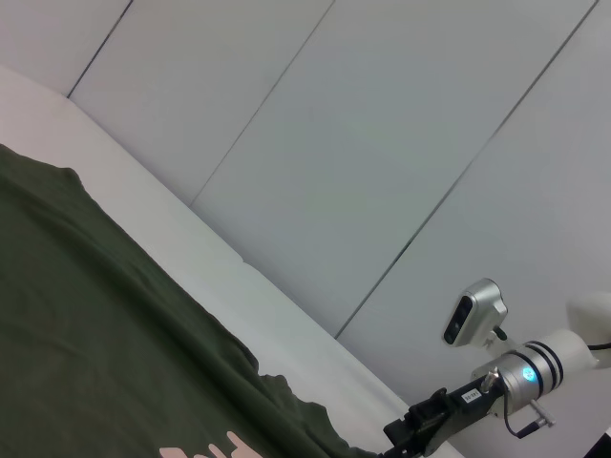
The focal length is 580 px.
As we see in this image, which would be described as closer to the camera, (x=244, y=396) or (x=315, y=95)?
(x=244, y=396)

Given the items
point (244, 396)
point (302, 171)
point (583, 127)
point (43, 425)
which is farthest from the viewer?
point (302, 171)

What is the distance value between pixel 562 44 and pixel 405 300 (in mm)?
453

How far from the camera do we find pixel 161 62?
1146 mm

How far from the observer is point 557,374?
1.971ft

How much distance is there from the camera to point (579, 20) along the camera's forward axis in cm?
87.2

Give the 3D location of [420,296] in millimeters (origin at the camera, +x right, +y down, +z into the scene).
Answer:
(193, 101, 925)

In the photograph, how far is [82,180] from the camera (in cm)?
79.0

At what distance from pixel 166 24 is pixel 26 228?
73.4cm

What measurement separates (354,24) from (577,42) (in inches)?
13.87

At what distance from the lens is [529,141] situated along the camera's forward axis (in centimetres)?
88.5

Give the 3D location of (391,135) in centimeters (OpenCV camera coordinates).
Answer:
(15.4, -16.2, 96.5)

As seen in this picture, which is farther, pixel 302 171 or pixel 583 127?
pixel 302 171

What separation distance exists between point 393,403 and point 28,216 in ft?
1.822

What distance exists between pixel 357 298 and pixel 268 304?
171 millimetres

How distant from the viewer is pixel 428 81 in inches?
37.38

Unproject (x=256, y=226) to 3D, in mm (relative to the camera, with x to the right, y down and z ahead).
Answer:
(-77, -11, 1043)

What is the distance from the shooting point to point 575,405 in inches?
32.71

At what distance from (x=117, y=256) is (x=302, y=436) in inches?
10.55

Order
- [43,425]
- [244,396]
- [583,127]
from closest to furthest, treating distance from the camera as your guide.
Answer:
[43,425], [244,396], [583,127]

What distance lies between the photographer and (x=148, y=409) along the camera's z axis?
408mm

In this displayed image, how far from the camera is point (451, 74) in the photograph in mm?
936
